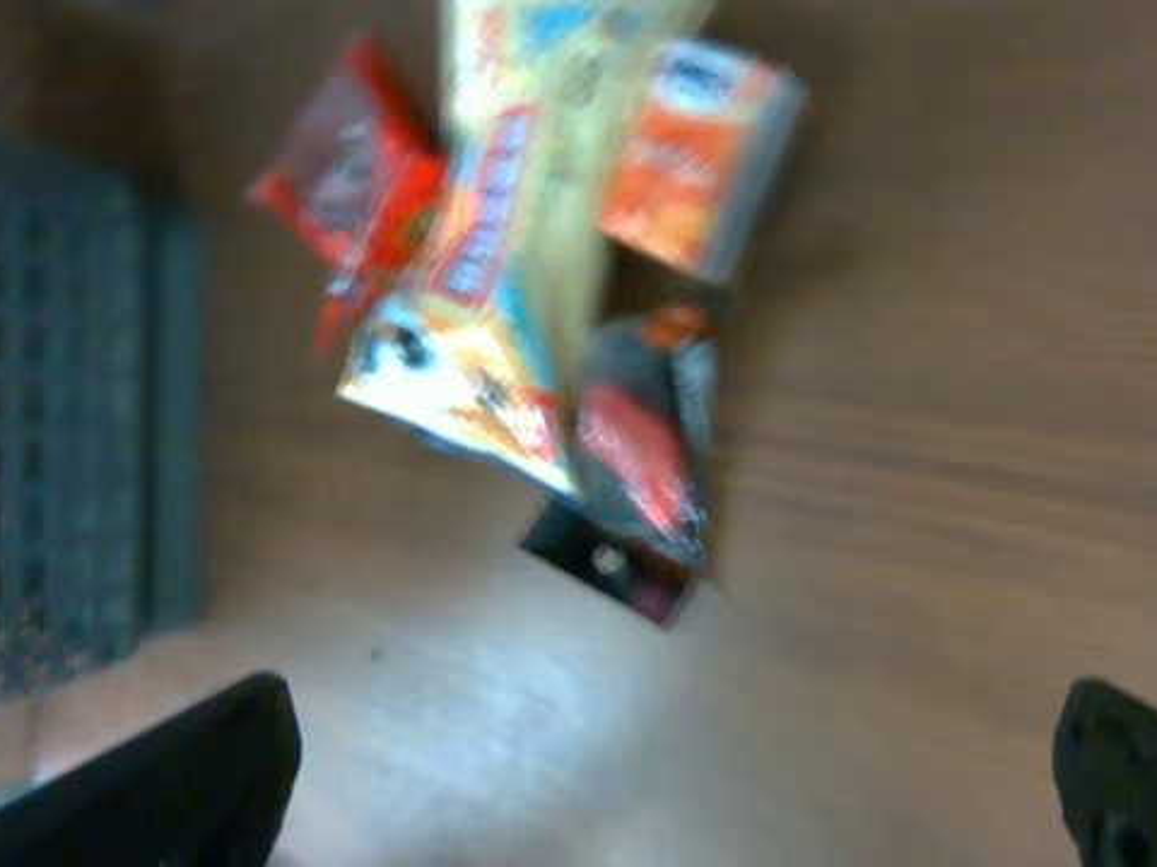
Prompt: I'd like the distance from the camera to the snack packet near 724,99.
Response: 269 mm

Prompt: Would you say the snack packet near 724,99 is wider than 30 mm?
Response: Yes

